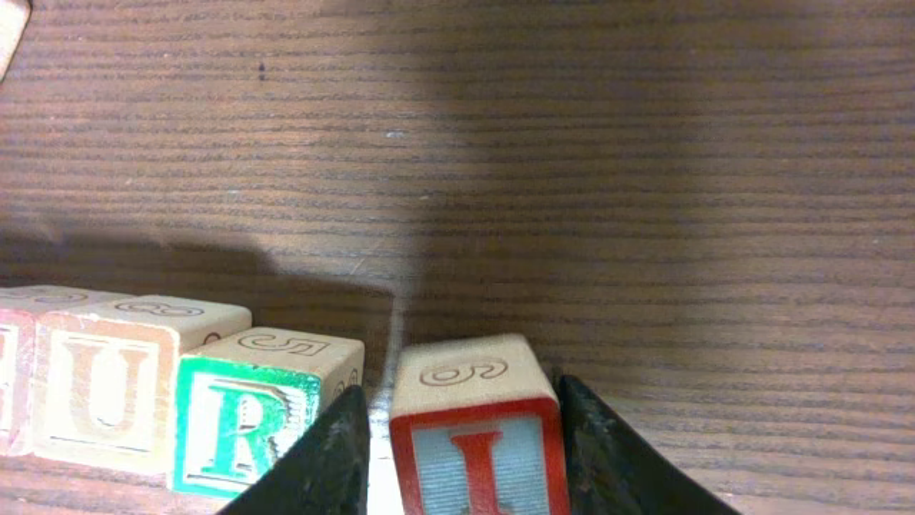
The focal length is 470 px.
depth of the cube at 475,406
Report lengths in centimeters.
8.3 cm
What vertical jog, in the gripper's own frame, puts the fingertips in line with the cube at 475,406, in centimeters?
1.2 cm up
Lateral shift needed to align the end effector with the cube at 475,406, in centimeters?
0.4 cm right
